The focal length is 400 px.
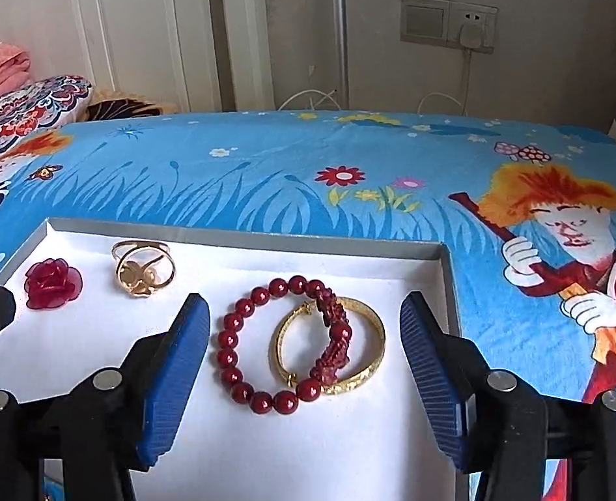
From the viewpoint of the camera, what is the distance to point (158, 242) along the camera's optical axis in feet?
0.806

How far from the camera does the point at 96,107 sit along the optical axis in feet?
2.592

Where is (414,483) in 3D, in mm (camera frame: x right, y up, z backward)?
(47, -106, -155)

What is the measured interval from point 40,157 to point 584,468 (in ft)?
1.752

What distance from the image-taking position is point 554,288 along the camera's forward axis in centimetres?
23.1

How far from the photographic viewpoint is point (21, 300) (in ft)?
0.779

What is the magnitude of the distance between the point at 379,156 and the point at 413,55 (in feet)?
1.357

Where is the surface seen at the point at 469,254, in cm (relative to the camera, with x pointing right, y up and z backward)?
(11.1, -0.5, -26.3)

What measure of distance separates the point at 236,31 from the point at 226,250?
23.42 inches

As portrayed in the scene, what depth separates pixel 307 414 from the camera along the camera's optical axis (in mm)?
185

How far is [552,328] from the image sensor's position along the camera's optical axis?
8.25 inches

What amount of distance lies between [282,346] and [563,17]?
701mm

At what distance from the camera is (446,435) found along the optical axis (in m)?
0.076

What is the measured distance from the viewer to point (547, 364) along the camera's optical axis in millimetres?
192

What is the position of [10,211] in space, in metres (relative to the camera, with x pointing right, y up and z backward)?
(-0.306, 0.031, -0.331)

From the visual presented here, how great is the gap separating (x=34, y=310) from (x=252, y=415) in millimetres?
176

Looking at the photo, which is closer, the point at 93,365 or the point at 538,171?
the point at 93,365

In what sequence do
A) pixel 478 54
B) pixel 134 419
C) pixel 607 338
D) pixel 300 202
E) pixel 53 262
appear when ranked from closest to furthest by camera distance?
1. pixel 134 419
2. pixel 607 338
3. pixel 53 262
4. pixel 300 202
5. pixel 478 54

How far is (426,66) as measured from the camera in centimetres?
66.3

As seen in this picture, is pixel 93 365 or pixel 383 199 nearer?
pixel 93 365

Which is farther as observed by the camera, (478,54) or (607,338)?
(478,54)

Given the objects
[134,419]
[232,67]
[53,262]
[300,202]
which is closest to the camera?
[134,419]

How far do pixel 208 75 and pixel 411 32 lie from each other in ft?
1.410
